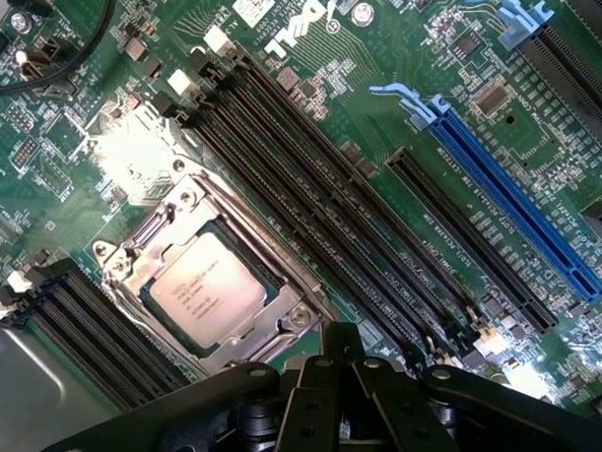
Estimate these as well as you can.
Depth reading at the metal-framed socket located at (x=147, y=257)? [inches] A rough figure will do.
about 7 inches
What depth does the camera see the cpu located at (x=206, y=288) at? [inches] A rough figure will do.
about 7 inches
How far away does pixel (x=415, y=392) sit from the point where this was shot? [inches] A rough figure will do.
about 4 inches
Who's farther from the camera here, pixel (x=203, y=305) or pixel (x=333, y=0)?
pixel (x=203, y=305)
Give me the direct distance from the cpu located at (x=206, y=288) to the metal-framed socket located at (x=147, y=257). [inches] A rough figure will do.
about 1 inch
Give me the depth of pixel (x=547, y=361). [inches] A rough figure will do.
about 6 inches
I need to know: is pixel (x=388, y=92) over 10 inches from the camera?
no
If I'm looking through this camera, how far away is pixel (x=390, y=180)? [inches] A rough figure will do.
about 6 inches
